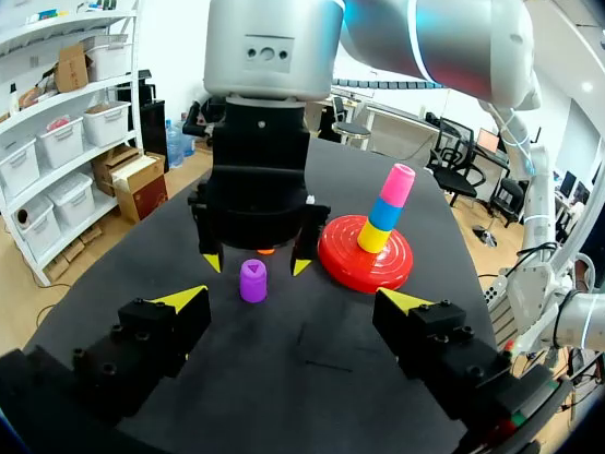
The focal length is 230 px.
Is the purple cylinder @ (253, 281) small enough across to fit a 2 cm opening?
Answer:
No.
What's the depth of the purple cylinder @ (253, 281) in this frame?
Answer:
29.1 cm.
